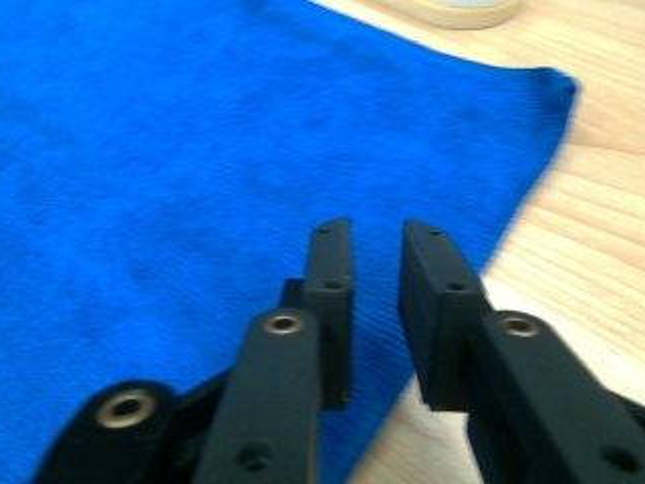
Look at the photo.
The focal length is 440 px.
Which is nearer in depth, the cloth seen at (x=164, y=182) or pixel (x=111, y=295)?
[A] pixel (x=111, y=295)
[B] the cloth seen at (x=164, y=182)
[A] pixel (x=111, y=295)
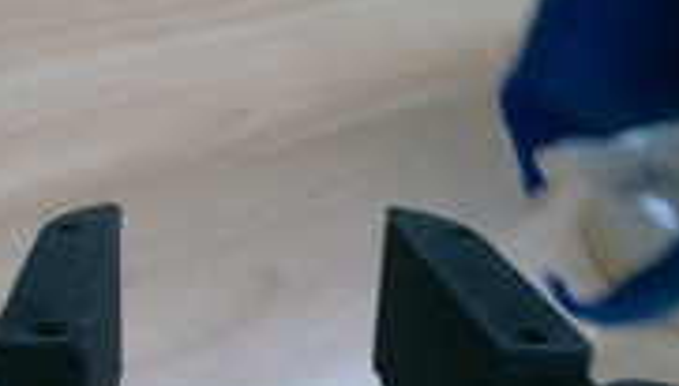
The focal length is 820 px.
Which is nearer in depth, pixel (x=148, y=230) or pixel (x=294, y=35)?
[A] pixel (x=294, y=35)
[B] pixel (x=148, y=230)
[B] pixel (x=148, y=230)
